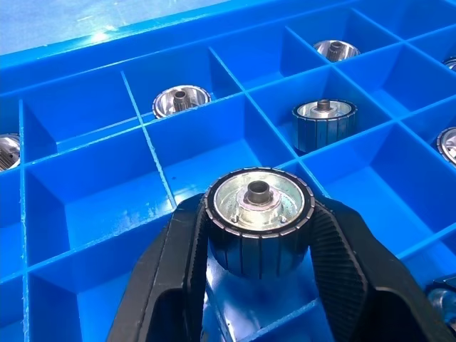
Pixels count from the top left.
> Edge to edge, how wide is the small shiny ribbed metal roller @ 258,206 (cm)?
Something like 3 centimetres.
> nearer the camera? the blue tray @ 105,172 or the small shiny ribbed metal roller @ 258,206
The small shiny ribbed metal roller sits closer.
